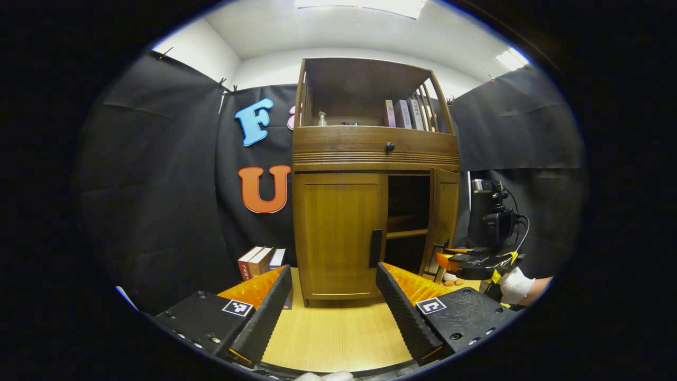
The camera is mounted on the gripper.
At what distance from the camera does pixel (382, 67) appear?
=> The camera is separated from pixel (382, 67) by 19.5 in.
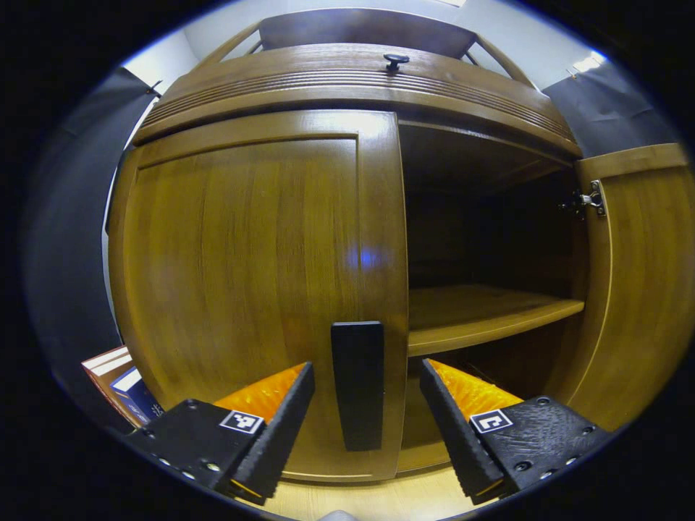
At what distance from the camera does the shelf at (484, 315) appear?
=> The camera is separated from the shelf at (484, 315) by 8.5 in.
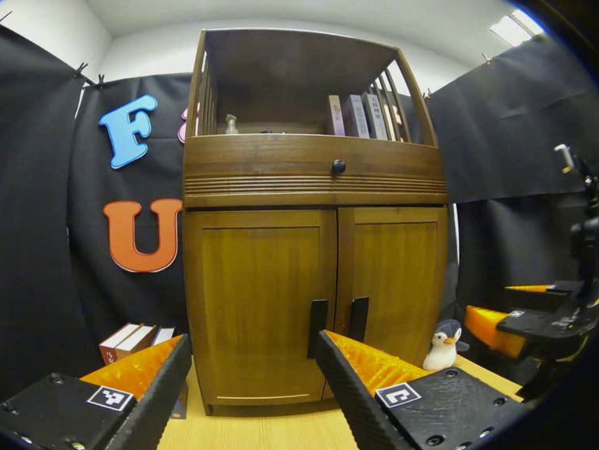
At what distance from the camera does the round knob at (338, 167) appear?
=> The camera is separated from the round knob at (338, 167) by 16.3 in.
